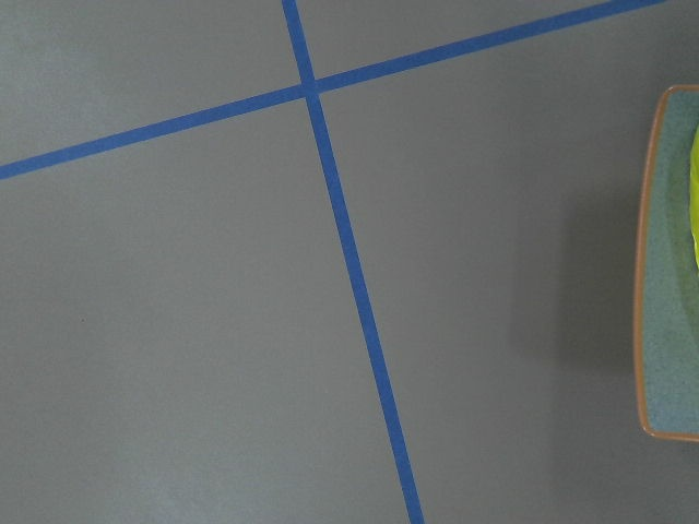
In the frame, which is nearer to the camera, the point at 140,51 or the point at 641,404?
the point at 641,404

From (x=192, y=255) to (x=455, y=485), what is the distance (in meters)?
0.255

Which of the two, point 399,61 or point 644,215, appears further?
point 399,61

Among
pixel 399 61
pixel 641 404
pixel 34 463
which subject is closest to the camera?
pixel 641 404

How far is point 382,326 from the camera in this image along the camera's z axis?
1.206ft

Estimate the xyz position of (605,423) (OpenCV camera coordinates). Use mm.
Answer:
(182, 113, 359)

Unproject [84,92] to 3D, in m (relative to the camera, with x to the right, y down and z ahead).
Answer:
(-0.197, -0.128, 0.377)

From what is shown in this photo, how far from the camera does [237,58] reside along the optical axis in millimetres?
369

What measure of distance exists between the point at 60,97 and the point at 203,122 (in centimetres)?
11.1

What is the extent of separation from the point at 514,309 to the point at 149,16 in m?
0.342

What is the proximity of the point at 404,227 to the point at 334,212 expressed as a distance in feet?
0.170

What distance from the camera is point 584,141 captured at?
35.6 cm

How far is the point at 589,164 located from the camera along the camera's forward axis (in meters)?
0.356

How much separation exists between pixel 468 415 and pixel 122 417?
0.840 ft

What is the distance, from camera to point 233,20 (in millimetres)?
369

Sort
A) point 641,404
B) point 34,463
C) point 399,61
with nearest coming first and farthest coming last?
point 641,404 < point 399,61 < point 34,463

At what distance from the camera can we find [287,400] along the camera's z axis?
0.373 m

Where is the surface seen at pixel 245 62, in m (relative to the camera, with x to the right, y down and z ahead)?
(-0.076, -0.147, 0.369)

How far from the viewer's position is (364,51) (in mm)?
364

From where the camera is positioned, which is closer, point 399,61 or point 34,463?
point 399,61

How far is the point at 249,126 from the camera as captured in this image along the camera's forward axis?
370 millimetres

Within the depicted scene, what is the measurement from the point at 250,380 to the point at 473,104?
0.842ft

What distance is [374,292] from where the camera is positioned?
0.367m
